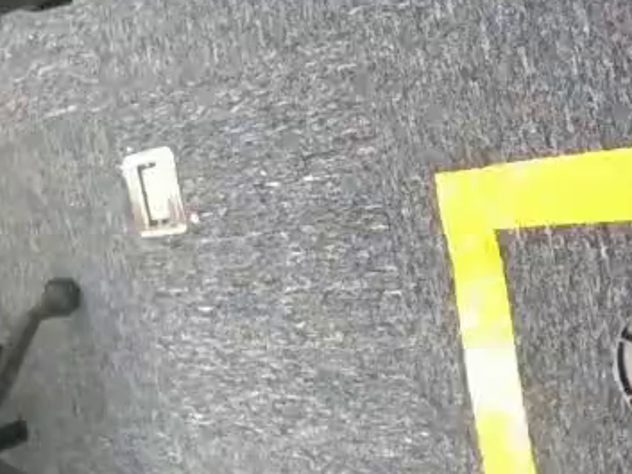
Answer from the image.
Input: Is the spot at [611, 313] set back farther from the camera than the spot at [405, 170]? (Y/N)
Output: N
Input: What is the distance between the camera and the spot at [149, 70]? Answer in a sentence.
Output: The distance from the camera to the spot at [149, 70] comes out to 847 mm.
Input: Measure how much further back the spot at [34, 421] is relative to the spot at [455, 290]. Answer in a sentence.
Output: Along the optical axis, the spot at [34, 421] lies beyond the spot at [455, 290] by 509 mm.
Input: Let me check the distance from the spot at [611, 313] to the spot at [149, 70]. Answer in a sentence.
Output: Measured in 3D, the distance from the spot at [611, 313] to the spot at [149, 70] is 553 mm.
Input: I need the actual distance from the spot at [405, 170] to the spot at [446, 448], not the on-screen one. Answer in a sentence.
Output: Going straight from the spot at [405, 170] to the spot at [446, 448] covers 242 mm.
Input: Estimate the distance from the camera to the spot at [49, 181]. Answer in a sentence.
Output: The camera depth at the spot at [49, 181] is 1022 mm.
